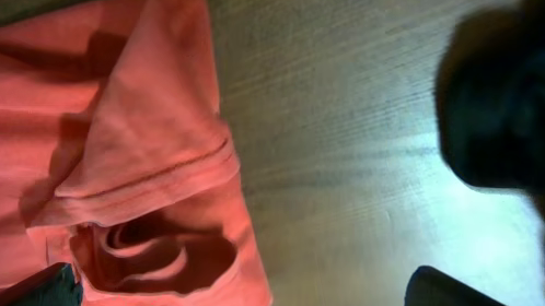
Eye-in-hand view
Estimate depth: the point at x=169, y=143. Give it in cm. 14.7 centimeters.
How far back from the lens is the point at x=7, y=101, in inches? 5.8 inches.
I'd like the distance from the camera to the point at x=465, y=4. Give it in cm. 15.6 centimeters.
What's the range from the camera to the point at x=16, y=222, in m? 0.188 meters.
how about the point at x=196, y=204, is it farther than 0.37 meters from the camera No.
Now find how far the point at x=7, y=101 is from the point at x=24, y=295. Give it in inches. 4.6 inches.
